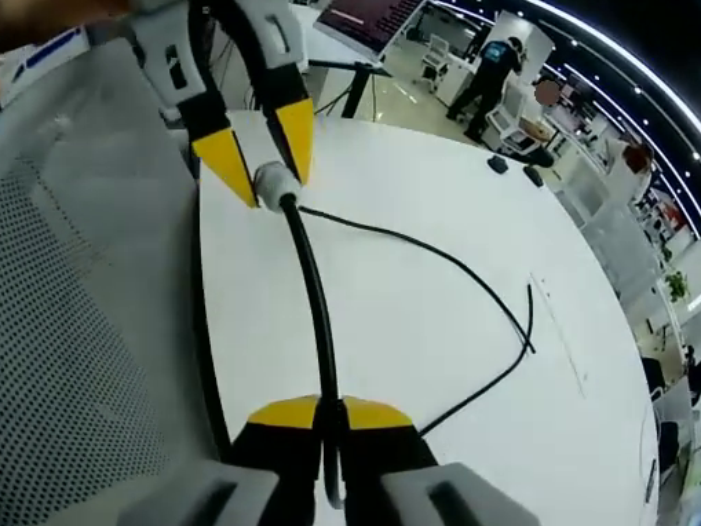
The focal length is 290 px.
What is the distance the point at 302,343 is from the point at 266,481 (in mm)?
233

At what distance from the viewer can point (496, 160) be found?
0.753 meters

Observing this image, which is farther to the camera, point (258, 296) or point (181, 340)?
point (258, 296)

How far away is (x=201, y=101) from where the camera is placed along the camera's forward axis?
0.108m

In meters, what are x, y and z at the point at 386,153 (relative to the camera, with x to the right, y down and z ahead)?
(0.074, -0.221, 0.556)

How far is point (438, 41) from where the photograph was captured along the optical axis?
323.9 cm

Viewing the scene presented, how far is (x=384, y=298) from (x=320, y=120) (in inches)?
16.28

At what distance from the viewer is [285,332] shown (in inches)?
10.94

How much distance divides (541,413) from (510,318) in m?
0.163

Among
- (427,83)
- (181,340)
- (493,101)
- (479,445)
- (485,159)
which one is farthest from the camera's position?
(427,83)

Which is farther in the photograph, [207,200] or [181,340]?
[207,200]

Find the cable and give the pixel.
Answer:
[314,309]

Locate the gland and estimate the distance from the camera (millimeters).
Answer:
[276,186], 130 millimeters

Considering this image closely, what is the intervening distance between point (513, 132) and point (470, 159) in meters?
2.034

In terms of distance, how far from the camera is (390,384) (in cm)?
28.2

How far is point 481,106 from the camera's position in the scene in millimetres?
2813

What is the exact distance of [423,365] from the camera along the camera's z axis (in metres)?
0.309

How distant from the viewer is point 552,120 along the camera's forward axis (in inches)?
95.81

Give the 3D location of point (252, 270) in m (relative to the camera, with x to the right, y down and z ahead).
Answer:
(-0.106, 0.008, 0.305)
